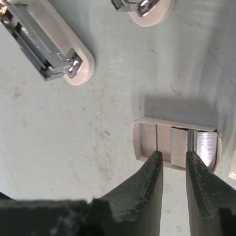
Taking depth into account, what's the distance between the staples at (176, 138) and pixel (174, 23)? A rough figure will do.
about 69 millimetres

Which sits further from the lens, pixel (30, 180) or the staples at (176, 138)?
pixel (30, 180)

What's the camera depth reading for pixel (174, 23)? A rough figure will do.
about 149 millimetres

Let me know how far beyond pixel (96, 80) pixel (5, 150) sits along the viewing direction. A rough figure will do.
about 119 millimetres

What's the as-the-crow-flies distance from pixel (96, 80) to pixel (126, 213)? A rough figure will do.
about 145 millimetres

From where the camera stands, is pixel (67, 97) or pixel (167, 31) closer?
pixel (167, 31)

